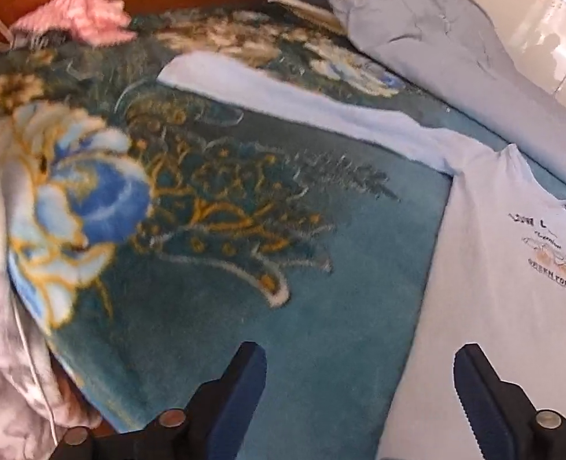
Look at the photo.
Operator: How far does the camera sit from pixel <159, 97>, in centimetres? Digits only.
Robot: 34.5
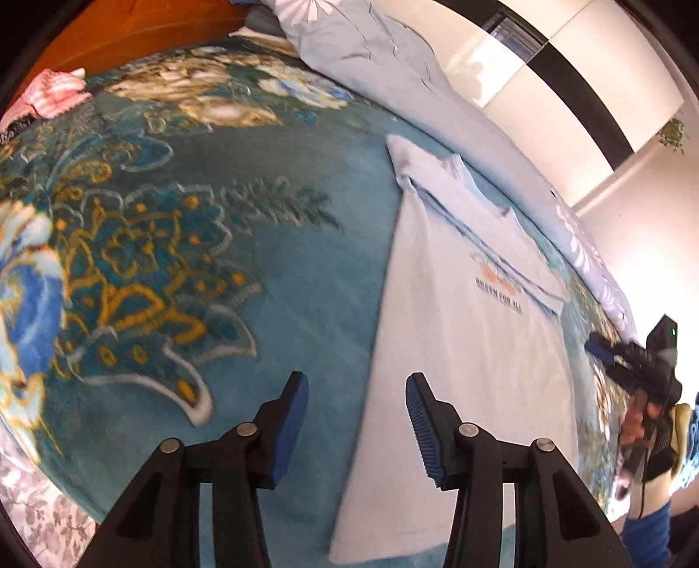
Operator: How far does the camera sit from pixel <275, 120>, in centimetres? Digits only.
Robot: 26.7
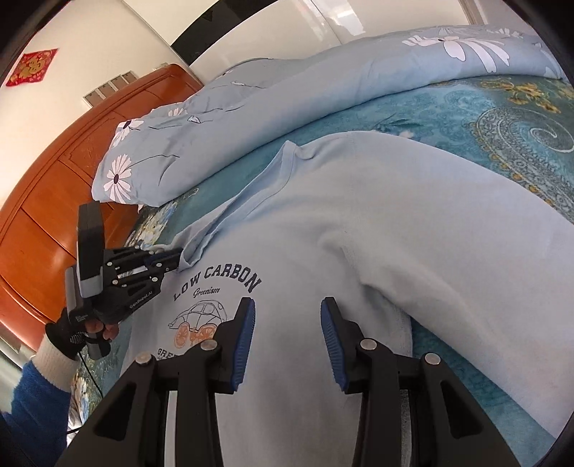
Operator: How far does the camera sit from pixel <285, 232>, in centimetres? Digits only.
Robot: 19.0
